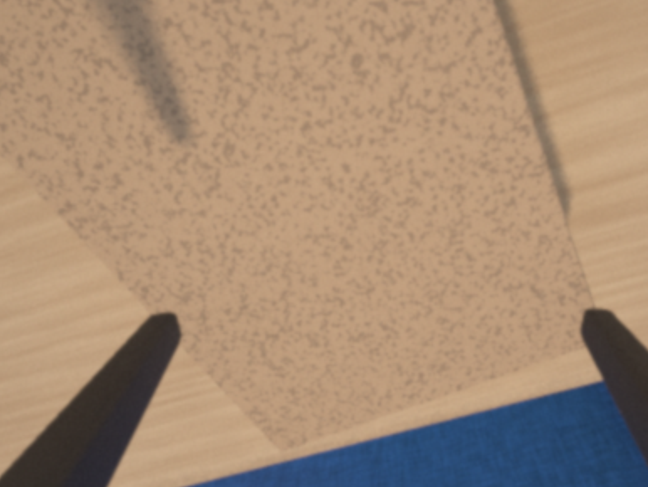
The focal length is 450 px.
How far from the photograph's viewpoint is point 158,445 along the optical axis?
26.6 centimetres

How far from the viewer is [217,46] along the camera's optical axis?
0.106 metres

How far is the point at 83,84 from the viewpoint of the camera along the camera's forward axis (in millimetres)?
114

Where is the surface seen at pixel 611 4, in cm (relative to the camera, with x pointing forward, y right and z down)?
(12.6, 9.2, -7.7)

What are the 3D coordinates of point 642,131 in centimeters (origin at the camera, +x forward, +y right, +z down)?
(14.8, 11.6, -4.1)

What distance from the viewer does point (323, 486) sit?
63.2 cm

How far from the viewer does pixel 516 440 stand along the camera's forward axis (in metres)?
0.559

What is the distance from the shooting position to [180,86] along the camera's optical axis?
0.369 feet

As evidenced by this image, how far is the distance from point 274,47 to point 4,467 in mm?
284

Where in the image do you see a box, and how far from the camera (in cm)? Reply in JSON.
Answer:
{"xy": [232, 69], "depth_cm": 10.9}

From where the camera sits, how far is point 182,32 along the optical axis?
0.105 meters

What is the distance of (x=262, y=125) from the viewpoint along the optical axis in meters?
0.116
